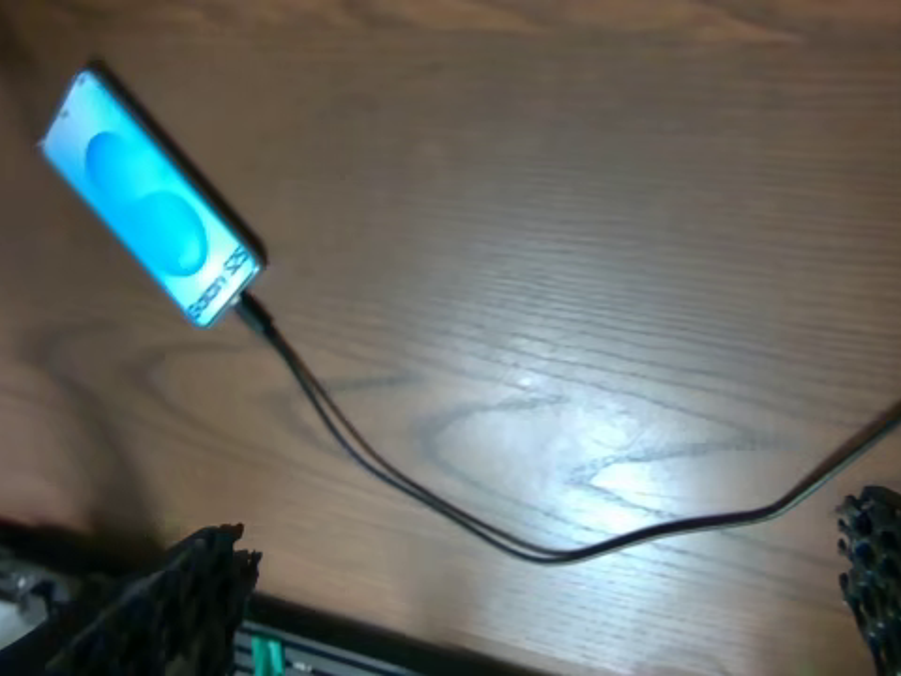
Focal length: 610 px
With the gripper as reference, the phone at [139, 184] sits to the left.
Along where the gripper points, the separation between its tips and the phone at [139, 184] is 27 centimeters.
